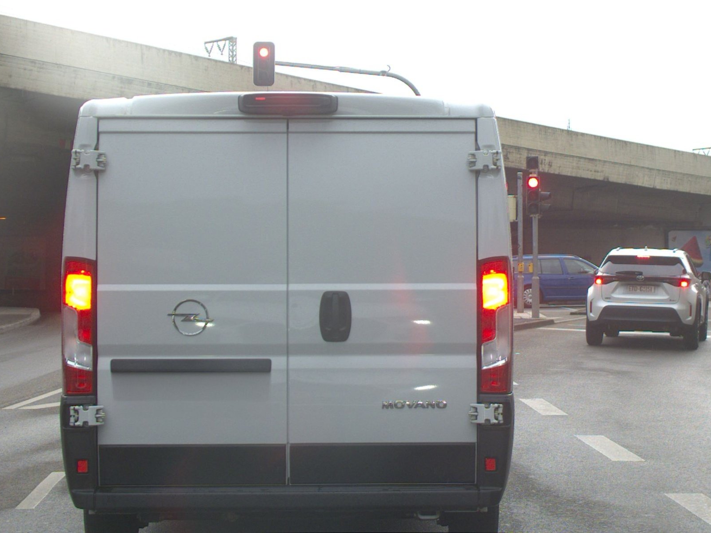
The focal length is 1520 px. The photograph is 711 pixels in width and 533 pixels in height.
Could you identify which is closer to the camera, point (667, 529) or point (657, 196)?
point (667, 529)

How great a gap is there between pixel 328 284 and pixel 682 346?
58.4ft

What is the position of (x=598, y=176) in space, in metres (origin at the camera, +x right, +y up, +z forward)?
(9.43, 3.47, 58.94)

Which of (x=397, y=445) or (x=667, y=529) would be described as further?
(x=667, y=529)

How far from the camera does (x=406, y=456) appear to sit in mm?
6705

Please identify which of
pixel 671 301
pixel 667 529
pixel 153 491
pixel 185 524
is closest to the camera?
pixel 153 491

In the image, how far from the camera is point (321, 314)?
21.9 ft

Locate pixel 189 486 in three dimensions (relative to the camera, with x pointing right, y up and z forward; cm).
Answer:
(-72, -94, 658)

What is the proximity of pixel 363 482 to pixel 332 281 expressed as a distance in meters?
0.88

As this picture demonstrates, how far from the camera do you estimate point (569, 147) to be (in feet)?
187

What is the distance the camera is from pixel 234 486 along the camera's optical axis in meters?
6.72

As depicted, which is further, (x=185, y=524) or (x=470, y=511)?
(x=185, y=524)

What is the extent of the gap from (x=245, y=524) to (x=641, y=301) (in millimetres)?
16819

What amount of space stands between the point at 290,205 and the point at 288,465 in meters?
1.13

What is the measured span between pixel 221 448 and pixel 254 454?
148mm

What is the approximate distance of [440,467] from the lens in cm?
662

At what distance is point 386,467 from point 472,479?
0.38m

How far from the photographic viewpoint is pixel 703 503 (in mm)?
9341

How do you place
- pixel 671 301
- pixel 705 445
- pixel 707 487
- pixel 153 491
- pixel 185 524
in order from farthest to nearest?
1. pixel 671 301
2. pixel 705 445
3. pixel 707 487
4. pixel 185 524
5. pixel 153 491

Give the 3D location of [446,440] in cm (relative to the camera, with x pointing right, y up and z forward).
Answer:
(40, -77, 672)

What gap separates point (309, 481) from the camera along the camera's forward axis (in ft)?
22.0

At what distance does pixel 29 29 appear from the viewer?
124ft

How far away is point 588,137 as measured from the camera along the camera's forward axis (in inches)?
2294
